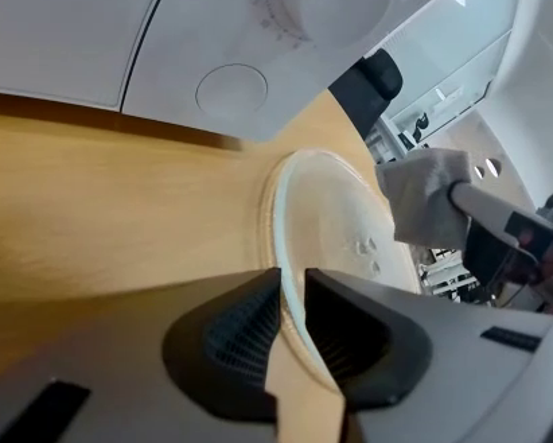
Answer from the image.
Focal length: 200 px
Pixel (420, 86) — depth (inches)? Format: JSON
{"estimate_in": 48.8}
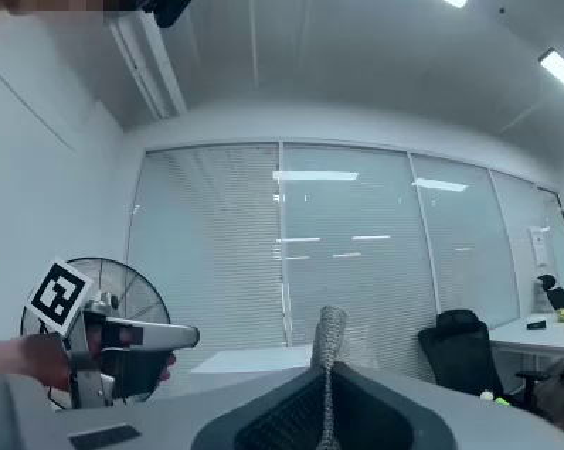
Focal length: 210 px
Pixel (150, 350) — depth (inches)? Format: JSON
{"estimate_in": 7.6}
